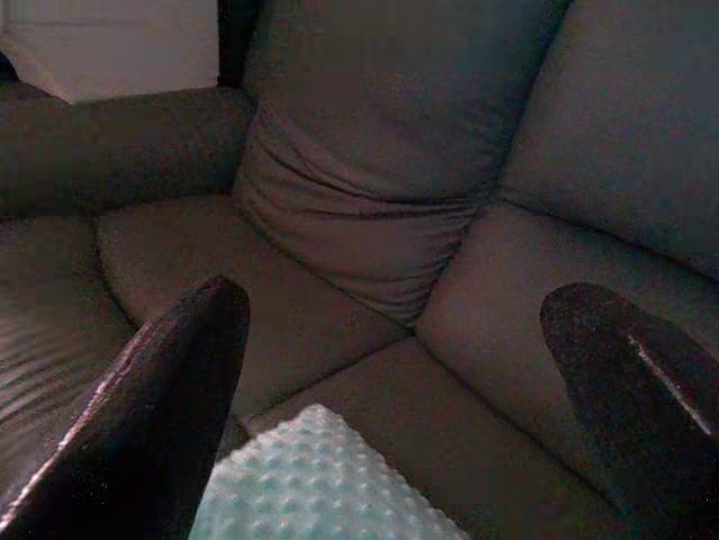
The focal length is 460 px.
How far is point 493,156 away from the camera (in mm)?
625

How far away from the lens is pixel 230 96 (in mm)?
999

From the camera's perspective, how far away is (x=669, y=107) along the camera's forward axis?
44.6cm

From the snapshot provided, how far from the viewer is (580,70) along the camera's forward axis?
51.1 centimetres

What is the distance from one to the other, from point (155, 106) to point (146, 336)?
0.98 metres

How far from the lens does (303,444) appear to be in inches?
15.96

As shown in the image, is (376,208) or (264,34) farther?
(264,34)

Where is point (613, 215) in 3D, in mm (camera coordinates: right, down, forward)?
(277, -56, 506)

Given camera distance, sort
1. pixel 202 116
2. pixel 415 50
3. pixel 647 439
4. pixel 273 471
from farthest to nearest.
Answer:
pixel 202 116 > pixel 415 50 > pixel 273 471 > pixel 647 439

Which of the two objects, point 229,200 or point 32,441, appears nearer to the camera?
point 32,441

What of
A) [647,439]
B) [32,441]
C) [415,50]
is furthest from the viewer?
[415,50]

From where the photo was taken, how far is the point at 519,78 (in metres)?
0.57

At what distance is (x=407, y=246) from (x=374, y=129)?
178mm

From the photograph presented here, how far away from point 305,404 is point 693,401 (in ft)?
1.75

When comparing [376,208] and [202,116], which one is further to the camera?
[202,116]

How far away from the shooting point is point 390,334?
687mm

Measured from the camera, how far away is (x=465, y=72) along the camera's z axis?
0.58 metres

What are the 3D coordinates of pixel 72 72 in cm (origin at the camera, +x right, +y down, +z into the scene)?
(-52.9, -35.4, 83.7)

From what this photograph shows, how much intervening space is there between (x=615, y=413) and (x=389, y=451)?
0.48 meters

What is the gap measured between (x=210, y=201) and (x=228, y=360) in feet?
2.93

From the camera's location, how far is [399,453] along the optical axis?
51.5cm

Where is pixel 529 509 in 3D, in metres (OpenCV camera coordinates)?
(0.174, 0.251, 0.478)

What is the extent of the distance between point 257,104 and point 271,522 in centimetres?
77.5
